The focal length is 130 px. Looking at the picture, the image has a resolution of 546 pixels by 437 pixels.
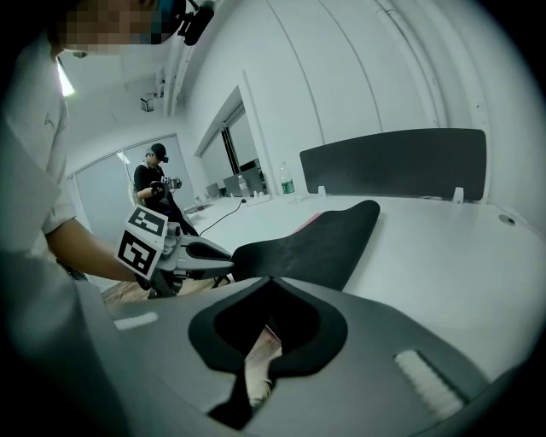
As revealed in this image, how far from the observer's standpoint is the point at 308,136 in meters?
0.668

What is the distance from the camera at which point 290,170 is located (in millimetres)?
865

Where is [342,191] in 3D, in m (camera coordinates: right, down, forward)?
(0.326, -0.113, 0.565)

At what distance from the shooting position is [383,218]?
31.5 cm

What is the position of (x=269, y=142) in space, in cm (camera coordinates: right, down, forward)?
(-3.5, -54.4, 89.4)

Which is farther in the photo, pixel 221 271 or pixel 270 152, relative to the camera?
pixel 270 152

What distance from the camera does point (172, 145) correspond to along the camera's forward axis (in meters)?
2.082

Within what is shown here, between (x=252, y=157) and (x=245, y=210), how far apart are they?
85.1cm

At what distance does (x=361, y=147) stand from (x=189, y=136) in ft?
10.337

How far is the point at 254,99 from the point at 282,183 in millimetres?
764

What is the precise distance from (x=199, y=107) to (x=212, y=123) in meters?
0.587

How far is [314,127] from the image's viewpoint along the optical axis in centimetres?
61.8

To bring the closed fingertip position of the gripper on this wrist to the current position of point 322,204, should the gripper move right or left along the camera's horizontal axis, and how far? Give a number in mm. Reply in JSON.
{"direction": "right", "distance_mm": 225}

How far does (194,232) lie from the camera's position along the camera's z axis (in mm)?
836

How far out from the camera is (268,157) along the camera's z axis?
0.960 m

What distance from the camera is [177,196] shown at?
91.25 inches

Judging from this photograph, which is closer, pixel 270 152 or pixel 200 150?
pixel 270 152

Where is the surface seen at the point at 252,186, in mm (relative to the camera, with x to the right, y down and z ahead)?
(-191, -256, 1115)

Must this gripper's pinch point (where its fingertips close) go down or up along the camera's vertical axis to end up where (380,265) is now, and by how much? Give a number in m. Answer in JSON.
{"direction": "down", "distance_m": 0.040}

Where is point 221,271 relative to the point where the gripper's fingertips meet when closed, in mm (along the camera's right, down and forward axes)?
(-81, 42, 91)

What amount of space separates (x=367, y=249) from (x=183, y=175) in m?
3.098

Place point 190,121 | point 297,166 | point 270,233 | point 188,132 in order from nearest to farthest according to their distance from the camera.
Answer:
point 270,233
point 297,166
point 190,121
point 188,132

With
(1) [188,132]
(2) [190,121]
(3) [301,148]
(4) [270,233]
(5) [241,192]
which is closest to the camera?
(4) [270,233]

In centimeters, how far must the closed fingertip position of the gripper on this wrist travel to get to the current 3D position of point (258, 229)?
39.3

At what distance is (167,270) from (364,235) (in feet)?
1.191

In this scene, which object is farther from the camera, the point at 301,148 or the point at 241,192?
the point at 241,192

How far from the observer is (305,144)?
0.704m
